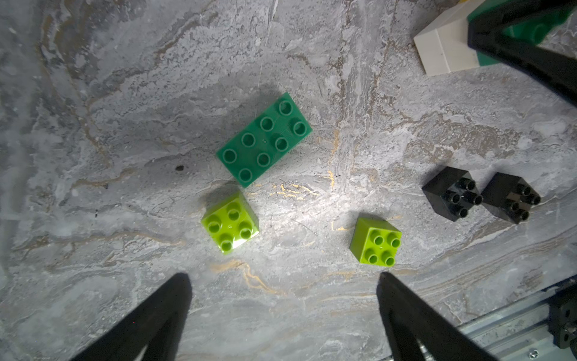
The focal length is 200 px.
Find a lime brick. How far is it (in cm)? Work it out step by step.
Pixel: (230, 223)
Opposite edges: (218, 204), (245, 242)
Span in pixels = sqrt((245 - 218)^2 + (242 - 204)^2) = 47 px
Actual span: about 3.1 cm
Distance = focal length * actual span / span in pixels = 200 * 3.1 / 47 = 13.2 cm
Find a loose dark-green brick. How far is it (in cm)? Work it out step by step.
Pixel: (264, 139)
Opposite edges: (229, 171), (300, 111)
Span in pixels = sqrt((300 - 229)^2 + (171 - 111)^2) = 93 px
Actual span: about 6.0 cm
Distance = focal length * actual span / span in pixels = 200 * 6.0 / 93 = 12.9 cm
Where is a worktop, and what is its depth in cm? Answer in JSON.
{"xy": [93, 93], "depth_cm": 13.3}
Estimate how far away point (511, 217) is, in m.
0.18
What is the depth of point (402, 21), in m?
0.15
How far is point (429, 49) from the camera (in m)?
0.15
